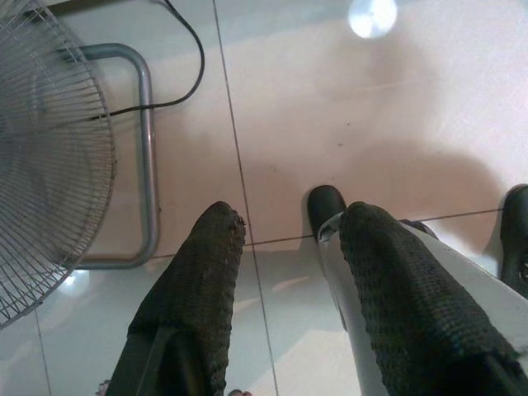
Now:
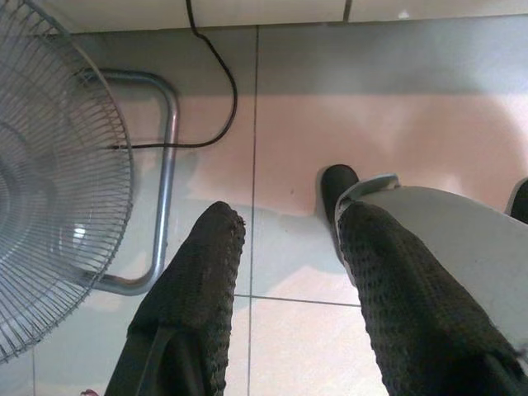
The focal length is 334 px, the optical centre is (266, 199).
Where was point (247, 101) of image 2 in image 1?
[214, 53]
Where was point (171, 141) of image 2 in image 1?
[146, 103]
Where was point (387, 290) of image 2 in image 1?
on the gripper
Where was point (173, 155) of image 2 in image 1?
[151, 117]
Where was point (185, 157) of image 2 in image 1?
[163, 116]
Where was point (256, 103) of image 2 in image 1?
[223, 54]
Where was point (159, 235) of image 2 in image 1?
[150, 198]
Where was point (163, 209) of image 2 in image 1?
[150, 171]
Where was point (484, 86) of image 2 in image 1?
out of view
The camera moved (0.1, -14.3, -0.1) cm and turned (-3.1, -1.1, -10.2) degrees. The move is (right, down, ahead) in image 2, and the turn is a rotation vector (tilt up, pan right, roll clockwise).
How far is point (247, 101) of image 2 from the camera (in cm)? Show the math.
Match in image 1: (214, 53)
Lens distortion: small
Corrected for the turn = (214, 53) rotated by (3.1, 1.1, 10.2) degrees = (248, 25)
Shift in y = 25 - 101 = -76 px
Pixels from centre = 25 - 199 = -174 px
Depth = (focal length * move down - pixels from centre * move ahead) / shift = (334 * (-14.3) - (-174) * (-0.1)) / (-76) = (-4776.2 - 17.4) / (-76) = -4793.6 / (-76) = 63.1 cm
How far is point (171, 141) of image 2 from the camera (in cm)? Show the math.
Match in image 1: (146, 103)
Lens distortion: small
Corrected for the turn = (146, 103) rotated by (3.1, 1.1, 10.2) degrees = (172, 64)
Shift in y = 64 - 141 = -77 px
Pixels from centre = 64 - 199 = -135 px
Depth = (focal length * move down - pixels from centre * move ahead) / shift = (334 * (-14.3) - (-135) * (-0.1)) / (-77) = (-4776.2 - 13.5) / (-77) = -4789.7 / (-77) = 62.2 cm
